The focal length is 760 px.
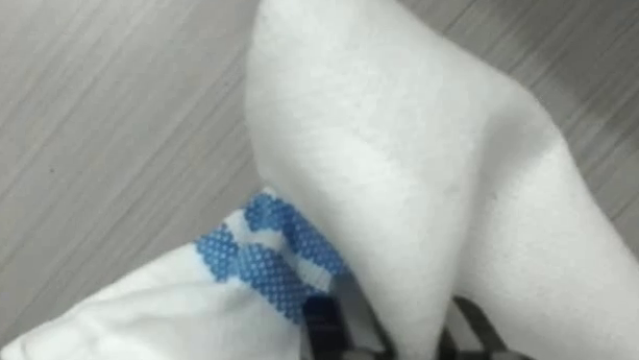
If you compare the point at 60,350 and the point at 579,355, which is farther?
the point at 60,350

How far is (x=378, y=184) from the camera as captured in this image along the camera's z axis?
0.459 feet

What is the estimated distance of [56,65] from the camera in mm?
203

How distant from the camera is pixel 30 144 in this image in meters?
0.205

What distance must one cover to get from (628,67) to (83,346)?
15.6 cm

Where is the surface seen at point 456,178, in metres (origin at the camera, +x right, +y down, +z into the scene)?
(0.025, 0.000, 0.143)

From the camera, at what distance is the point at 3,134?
0.205 metres

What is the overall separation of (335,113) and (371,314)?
39mm

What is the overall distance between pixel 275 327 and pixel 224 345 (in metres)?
0.014

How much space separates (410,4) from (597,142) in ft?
0.197

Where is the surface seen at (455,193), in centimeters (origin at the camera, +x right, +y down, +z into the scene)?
(2.4, 0.3, 14.3)

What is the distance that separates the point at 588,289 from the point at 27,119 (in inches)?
5.77

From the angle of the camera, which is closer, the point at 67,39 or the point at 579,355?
the point at 579,355

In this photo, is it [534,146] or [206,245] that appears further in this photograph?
[206,245]

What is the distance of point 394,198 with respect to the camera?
0.140 m

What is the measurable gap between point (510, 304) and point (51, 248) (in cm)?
12.4

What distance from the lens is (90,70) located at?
8.02 inches

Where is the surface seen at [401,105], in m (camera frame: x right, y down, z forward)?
(0.015, -0.013, 0.143)

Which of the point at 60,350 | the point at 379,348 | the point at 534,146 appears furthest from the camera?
the point at 60,350

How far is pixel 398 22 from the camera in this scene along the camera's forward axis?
14.8 cm

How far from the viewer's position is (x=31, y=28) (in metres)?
0.202

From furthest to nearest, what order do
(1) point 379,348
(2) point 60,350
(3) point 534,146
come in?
(2) point 60,350
(3) point 534,146
(1) point 379,348

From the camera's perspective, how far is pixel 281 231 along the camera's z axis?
0.609 feet
